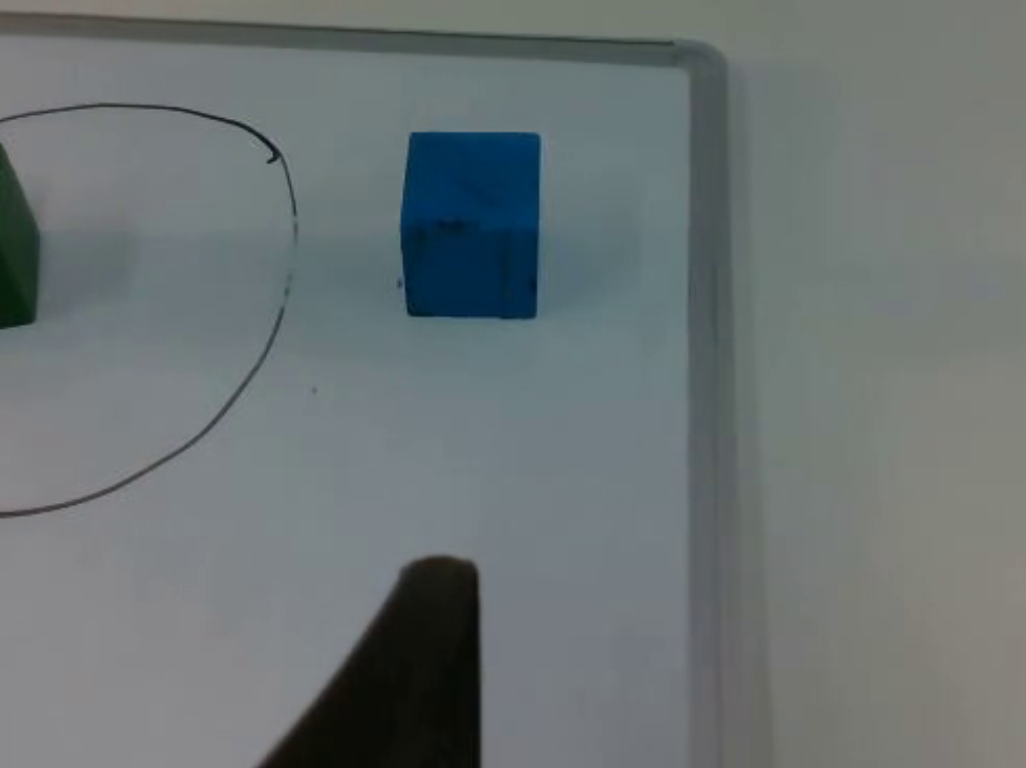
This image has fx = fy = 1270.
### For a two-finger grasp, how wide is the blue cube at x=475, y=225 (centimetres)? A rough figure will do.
5 centimetres

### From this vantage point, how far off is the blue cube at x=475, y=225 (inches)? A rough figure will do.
17 inches

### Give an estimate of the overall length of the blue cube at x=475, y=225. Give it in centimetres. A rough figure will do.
7 centimetres

